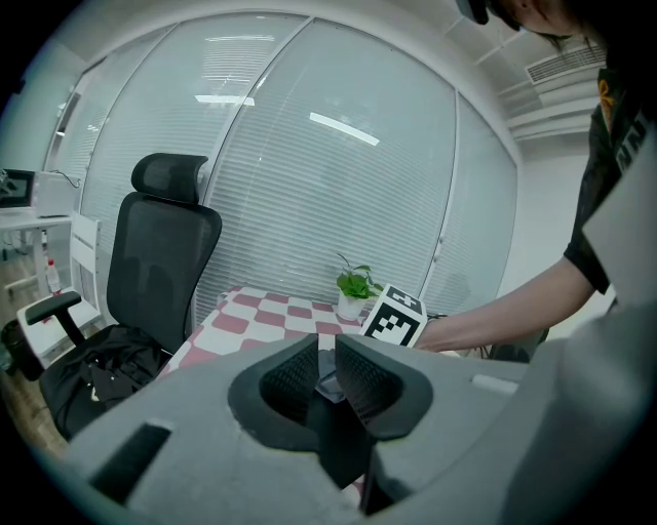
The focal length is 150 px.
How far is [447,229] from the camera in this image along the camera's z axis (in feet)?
2.400

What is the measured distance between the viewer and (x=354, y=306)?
20.72 inches

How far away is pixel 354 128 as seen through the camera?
0.559 metres

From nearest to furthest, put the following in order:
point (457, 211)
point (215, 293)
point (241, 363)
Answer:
point (241, 363) < point (215, 293) < point (457, 211)

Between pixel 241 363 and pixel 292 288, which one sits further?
pixel 292 288

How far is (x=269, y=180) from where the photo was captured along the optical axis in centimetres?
54.4

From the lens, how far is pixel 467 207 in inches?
29.38

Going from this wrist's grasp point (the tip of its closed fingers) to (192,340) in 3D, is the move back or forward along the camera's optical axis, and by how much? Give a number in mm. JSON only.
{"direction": "forward", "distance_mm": 120}

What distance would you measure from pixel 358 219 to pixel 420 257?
0.393m

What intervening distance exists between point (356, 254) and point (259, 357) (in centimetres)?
62.0

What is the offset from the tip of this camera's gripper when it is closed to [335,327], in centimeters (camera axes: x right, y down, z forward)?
(1.1, 16.2, 36.1)

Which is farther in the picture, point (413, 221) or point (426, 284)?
point (426, 284)

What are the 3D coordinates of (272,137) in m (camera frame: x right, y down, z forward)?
(-0.228, -0.497, 0.510)

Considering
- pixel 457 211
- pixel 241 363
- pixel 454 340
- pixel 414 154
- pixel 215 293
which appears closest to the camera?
pixel 241 363

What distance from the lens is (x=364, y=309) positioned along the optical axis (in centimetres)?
69.2

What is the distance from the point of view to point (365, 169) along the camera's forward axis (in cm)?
60.4

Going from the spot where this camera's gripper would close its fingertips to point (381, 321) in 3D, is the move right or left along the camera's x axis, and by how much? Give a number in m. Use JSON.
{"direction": "right", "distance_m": 0.055}

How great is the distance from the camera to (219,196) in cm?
51.4

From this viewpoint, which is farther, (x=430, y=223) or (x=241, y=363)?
(x=430, y=223)

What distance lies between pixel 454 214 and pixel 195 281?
1221 millimetres

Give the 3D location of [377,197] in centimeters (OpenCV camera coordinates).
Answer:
(21.1, -27.7, 63.5)

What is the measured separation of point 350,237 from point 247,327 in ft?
1.633

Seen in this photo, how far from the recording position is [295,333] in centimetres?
38.5

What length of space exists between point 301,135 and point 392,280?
2.521ft

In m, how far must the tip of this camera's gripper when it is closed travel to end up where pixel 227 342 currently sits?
0.300

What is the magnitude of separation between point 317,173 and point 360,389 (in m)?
0.658

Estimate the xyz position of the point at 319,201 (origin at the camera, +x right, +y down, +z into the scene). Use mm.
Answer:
(-37, -236, 595)
